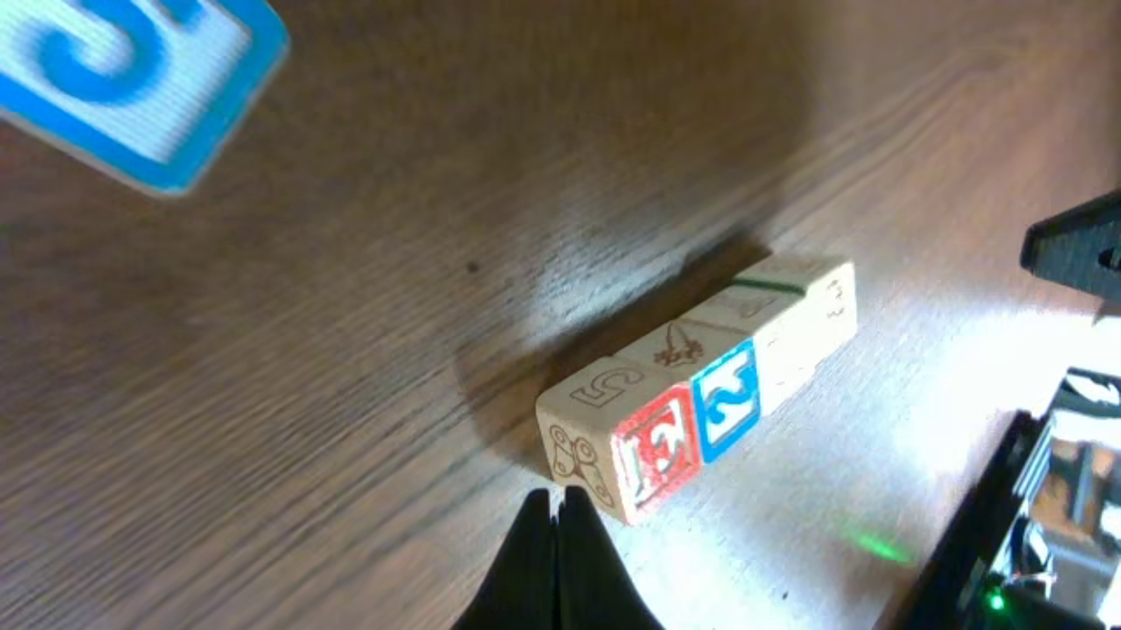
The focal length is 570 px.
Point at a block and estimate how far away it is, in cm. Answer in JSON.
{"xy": [617, 420], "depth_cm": 14.0}
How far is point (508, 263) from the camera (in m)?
0.146
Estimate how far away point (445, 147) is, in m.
0.131
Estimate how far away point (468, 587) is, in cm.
15.4
